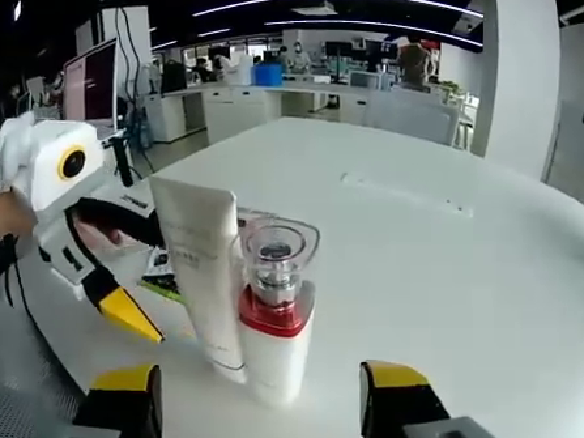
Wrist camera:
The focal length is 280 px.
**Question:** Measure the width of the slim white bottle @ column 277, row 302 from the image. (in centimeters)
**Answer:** 4.0

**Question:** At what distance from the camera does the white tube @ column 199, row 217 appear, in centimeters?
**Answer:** 13.5

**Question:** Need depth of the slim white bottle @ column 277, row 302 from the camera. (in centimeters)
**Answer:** 13.3

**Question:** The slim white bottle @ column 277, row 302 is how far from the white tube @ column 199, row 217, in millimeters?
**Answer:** 57

